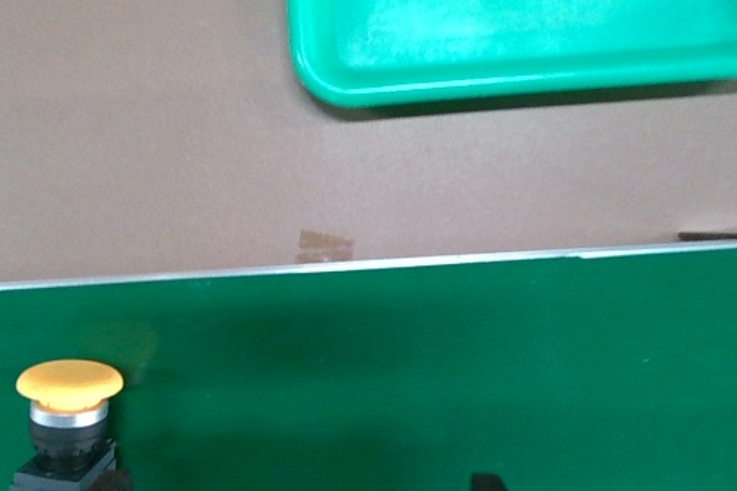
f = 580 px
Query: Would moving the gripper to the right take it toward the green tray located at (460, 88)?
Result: Yes.
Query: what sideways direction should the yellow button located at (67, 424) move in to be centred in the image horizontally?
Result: Right.
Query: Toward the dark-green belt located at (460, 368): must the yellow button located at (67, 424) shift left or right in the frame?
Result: Right.
